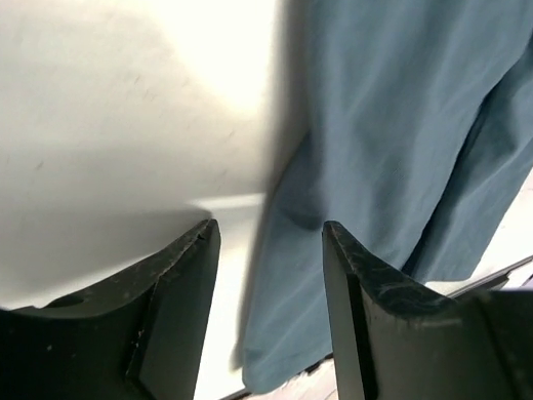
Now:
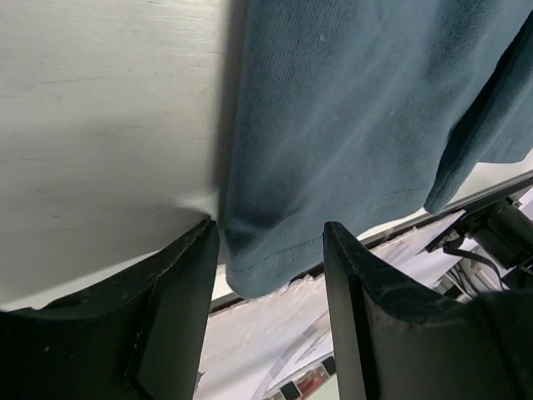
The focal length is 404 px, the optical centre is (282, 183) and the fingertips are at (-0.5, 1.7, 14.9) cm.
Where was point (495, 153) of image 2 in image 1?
[445, 274]
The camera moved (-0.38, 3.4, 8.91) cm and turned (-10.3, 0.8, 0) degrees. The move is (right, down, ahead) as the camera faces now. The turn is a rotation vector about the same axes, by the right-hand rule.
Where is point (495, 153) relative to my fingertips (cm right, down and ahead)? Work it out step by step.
In image 1: (445, 274)
Lens distortion: small
With the camera's turn undone = (445, 274) rotated by (10.3, -0.8, 0) degrees = (435, 200)
Shift in x = 435 − 495 = -60 px
Pixels from centre = 435 − 282 = 153 px
Depth = (focal length × move right − pixels from centre × move ahead) ÷ shift = (404 × (-0.38) − 153 × 8.91) ÷ (-60) = (-153.52 − 1363.23) ÷ (-60) = -1516.75 ÷ (-60) = 25.3 cm
Right of the camera = (x − centre x) × depth ÷ focal length = (495 − 282) × 25.3 ÷ 404 = 13.3 cm
Down from the camera = (y − centre y) × depth ÷ focal length = (153 − 183) × 25.3 ÷ 404 = -1.9 cm
From the fingertips = (right, down, depth) − fingertips = (13.3, -1.9, 25.3) − (-0.5, 1.7, 14.9) = (13.8, -3.6, 10.4) cm
Would closing now pinch that exact spot? no
